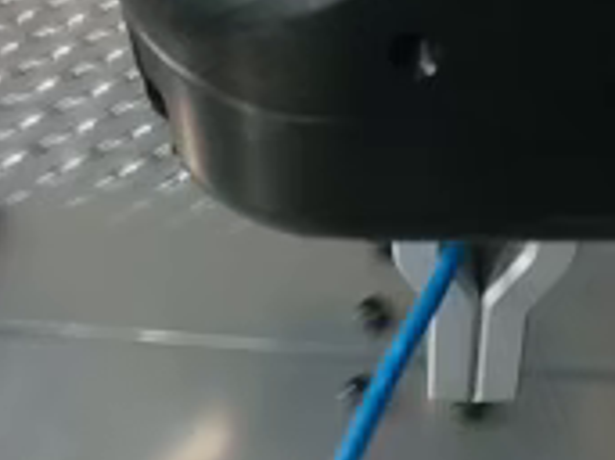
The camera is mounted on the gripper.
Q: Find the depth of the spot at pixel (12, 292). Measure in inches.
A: Maybe 14 inches.
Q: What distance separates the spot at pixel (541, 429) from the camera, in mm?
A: 299 millimetres.
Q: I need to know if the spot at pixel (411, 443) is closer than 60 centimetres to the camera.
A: Yep.
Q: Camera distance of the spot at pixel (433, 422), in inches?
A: Close to 12 inches.
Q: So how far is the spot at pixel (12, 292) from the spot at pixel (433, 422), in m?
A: I'd say 0.14 metres.
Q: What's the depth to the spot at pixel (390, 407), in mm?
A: 306 millimetres, roughly.
